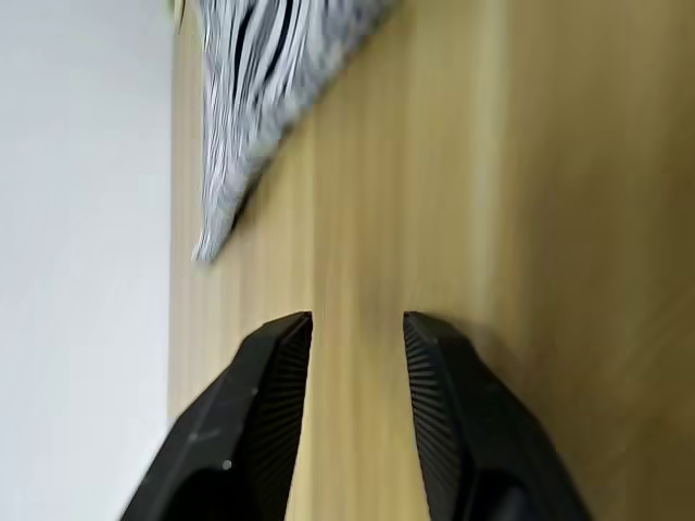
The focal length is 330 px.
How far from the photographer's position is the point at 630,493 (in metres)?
0.065

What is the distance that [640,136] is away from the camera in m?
0.062

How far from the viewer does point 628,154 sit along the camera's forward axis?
6.3 cm

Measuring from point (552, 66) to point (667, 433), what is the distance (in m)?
0.079

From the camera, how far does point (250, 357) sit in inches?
2.68

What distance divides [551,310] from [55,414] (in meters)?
0.727

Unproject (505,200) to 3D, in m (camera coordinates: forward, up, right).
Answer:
(0.083, 0.021, 0.038)

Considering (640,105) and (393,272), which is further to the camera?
(393,272)

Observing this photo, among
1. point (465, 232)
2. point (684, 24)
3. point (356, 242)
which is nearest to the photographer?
point (684, 24)

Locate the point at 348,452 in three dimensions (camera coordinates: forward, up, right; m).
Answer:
(0.138, -0.071, -0.002)

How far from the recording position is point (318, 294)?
0.517ft

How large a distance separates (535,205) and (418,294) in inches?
1.64

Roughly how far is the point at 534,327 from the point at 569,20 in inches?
2.64

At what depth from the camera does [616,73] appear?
64 mm

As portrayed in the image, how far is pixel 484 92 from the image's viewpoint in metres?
0.087

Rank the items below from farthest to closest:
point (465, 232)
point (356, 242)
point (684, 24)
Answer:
point (356, 242), point (465, 232), point (684, 24)

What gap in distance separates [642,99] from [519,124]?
23 mm

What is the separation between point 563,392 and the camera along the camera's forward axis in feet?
0.239

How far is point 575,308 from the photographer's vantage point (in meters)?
0.070

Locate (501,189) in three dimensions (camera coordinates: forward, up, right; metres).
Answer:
(0.083, 0.024, 0.038)

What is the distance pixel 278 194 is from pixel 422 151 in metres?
0.111

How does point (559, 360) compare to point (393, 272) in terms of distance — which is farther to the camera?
point (393, 272)

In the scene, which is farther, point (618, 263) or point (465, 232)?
point (465, 232)
